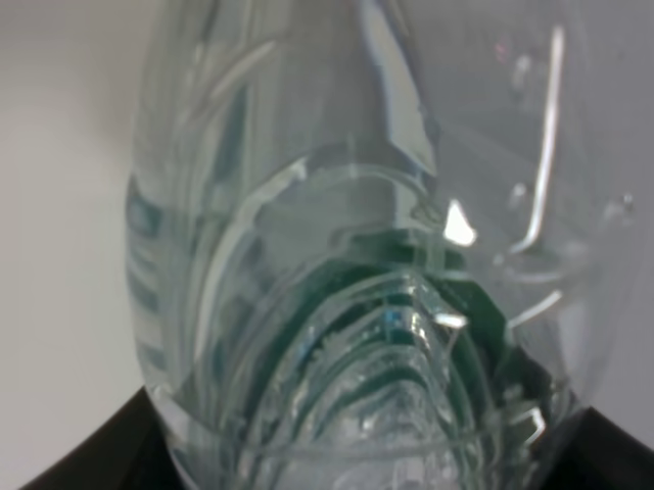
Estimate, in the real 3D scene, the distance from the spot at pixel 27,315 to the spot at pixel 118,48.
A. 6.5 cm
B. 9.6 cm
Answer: B.
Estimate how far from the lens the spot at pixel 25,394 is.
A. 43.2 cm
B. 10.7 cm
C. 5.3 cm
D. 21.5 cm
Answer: D.
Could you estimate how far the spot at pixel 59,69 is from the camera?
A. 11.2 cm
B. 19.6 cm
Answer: B.
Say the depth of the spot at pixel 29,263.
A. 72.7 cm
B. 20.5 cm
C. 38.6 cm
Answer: B.
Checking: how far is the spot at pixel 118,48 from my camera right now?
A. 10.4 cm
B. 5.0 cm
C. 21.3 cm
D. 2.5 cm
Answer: C.
